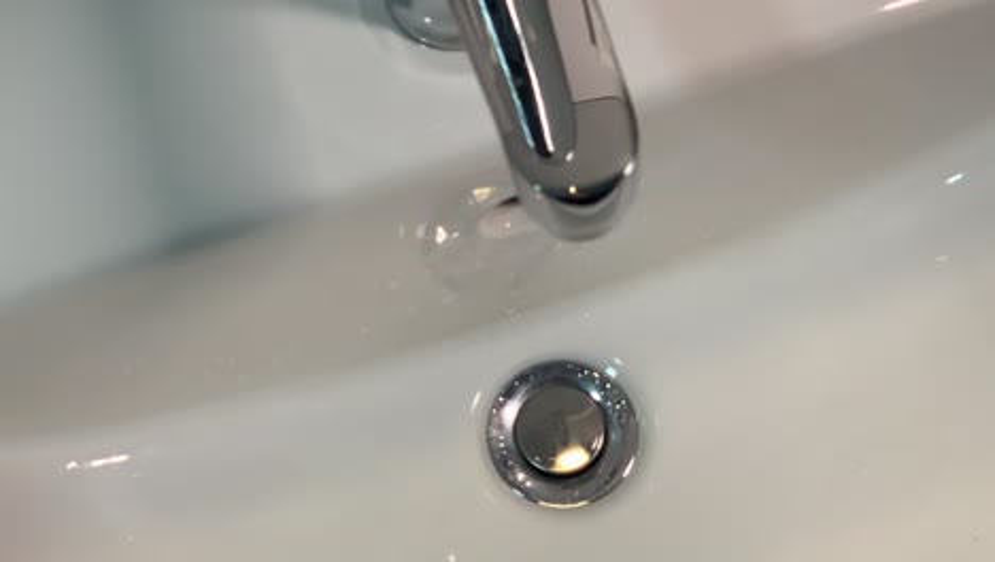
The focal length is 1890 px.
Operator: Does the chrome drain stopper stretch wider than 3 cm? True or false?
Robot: true
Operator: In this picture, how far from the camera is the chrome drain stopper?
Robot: From the lens, the chrome drain stopper is about 80.3 cm away.
